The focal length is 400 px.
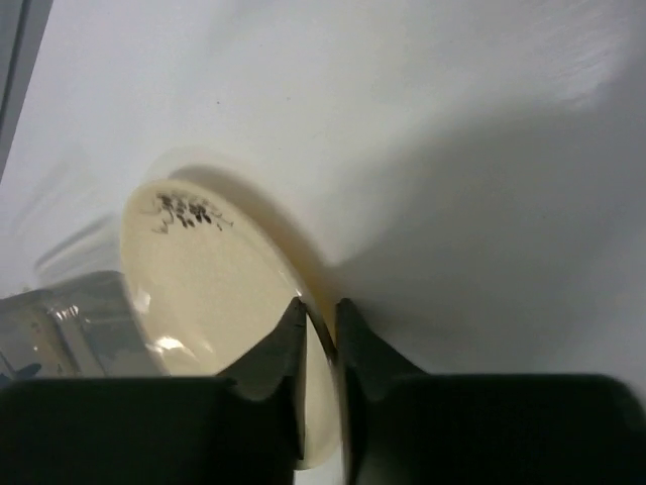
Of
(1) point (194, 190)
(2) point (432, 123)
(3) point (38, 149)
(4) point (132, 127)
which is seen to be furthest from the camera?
(3) point (38, 149)

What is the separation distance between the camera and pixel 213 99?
6.01 inches

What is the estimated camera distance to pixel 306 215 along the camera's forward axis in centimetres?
14.6

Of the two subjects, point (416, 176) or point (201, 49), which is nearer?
point (416, 176)

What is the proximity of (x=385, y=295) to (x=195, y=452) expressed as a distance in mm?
109

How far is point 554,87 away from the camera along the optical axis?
8.5cm

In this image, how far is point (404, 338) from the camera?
13.9 centimetres

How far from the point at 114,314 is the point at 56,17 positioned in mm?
201

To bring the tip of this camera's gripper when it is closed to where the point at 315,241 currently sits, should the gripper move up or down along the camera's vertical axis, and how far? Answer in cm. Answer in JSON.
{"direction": "up", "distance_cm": 2.4}

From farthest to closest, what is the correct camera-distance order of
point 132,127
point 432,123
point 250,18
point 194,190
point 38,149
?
point 38,149 > point 132,127 > point 194,190 > point 250,18 > point 432,123

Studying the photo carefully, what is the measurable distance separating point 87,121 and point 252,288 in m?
0.150

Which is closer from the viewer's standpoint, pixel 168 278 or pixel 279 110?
pixel 279 110

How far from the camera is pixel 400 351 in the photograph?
141 mm

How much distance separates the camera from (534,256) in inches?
3.98

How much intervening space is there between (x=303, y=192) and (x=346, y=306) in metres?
0.043

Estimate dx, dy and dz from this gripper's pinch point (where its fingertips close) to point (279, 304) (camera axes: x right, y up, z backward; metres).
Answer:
(-0.018, -0.002, -0.014)

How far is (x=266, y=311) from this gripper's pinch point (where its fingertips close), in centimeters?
3.3

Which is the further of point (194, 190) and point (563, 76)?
point (194, 190)

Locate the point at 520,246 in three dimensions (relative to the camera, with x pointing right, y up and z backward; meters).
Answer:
(0.049, 0.000, -0.102)

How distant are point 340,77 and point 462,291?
7.2 centimetres

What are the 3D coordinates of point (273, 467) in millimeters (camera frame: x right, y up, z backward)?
(-9, -35, -63)

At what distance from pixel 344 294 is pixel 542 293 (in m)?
0.068

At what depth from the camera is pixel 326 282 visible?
6.02 inches

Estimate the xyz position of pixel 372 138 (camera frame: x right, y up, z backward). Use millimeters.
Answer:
(13, 32, -117)

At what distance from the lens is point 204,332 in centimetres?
21.2

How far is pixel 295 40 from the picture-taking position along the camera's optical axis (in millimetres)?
120

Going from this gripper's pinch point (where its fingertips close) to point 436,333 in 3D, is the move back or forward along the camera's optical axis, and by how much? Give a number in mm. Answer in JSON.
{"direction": "back", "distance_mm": 19}
